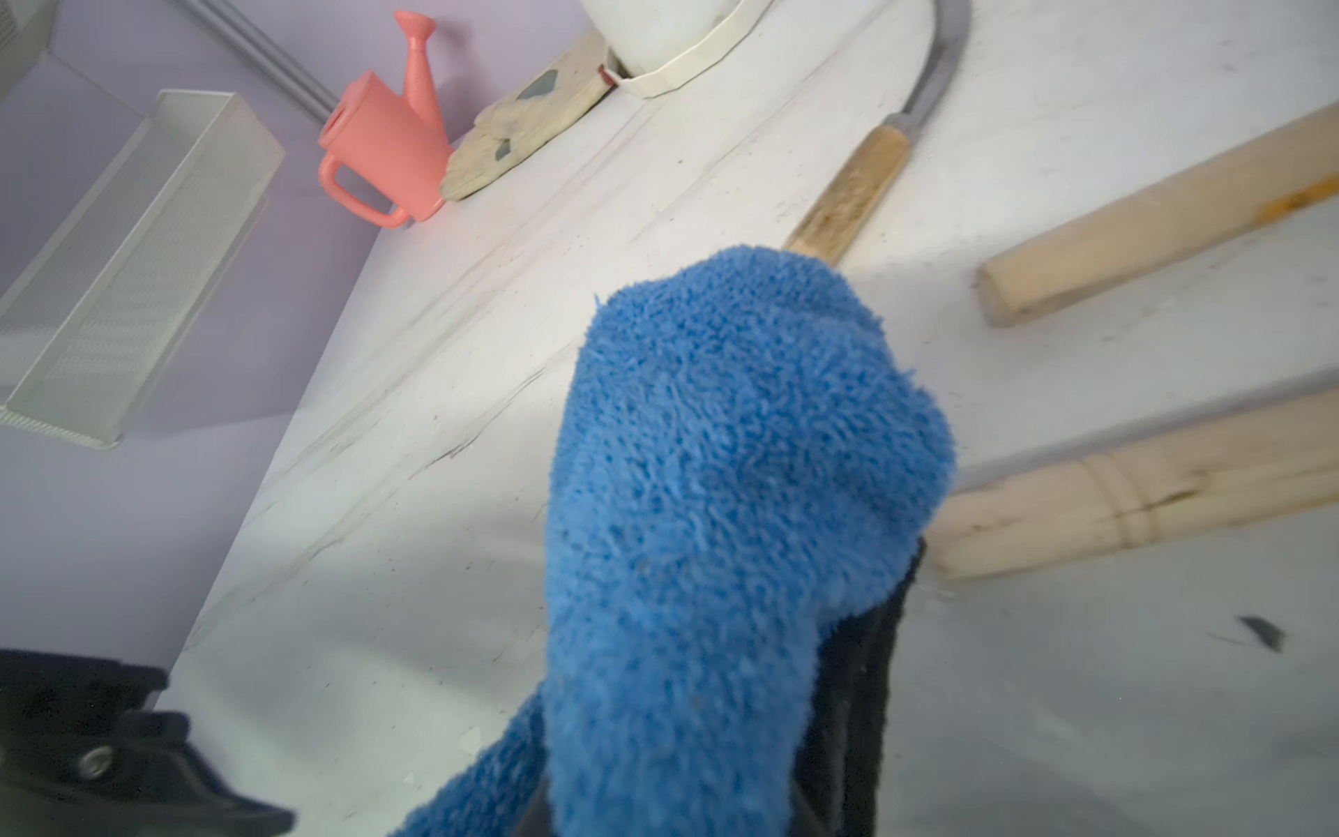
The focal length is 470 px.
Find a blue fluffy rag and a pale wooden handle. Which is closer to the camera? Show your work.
Blue fluffy rag: at (750, 478), depth ≈ 6.0 cm
Pale wooden handle: at (1034, 271), depth ≈ 14.8 cm
Depths: 6.0 < 14.8
Closer to the camera: blue fluffy rag
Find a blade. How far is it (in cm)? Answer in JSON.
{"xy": [936, 65], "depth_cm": 22.5}
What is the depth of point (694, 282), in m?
0.086
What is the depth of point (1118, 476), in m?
0.118
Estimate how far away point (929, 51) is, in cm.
23.1
